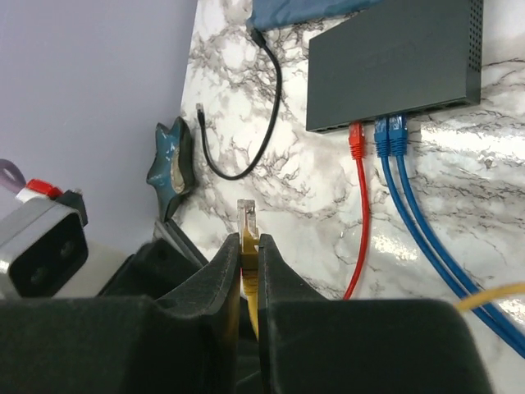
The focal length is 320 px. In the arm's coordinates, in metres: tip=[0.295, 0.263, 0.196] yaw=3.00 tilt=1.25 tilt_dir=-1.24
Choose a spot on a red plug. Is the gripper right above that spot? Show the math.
Red plug: pixel (356, 139)
Where the gripper would land: (436, 240)
Offset right in the picture ≈ -0.059 m
Offset up in the picture ≈ 0.095 m
Picture right, in the arm's axes = (cos(yaw), sin(yaw)) = (cos(3.00), sin(3.00)) = (-0.990, 0.141)
Picture up, in the arm's axes = (-sin(yaw), cos(yaw)) = (-0.141, -0.990)
Move = offset right × picture right + offset up × picture up = -0.059 × (-0.990, 0.141) + 0.095 × (-0.141, -0.990) = (0.045, -0.102) m
Goal = tip + move = (0.295, 0.263) + (0.045, -0.102) = (0.340, 0.161) m
Length of the move = √(0.045² + (-0.102)²) = 0.111 m
Lined up (within 0.02 m)? 0.111 ≥ 0.02, so no
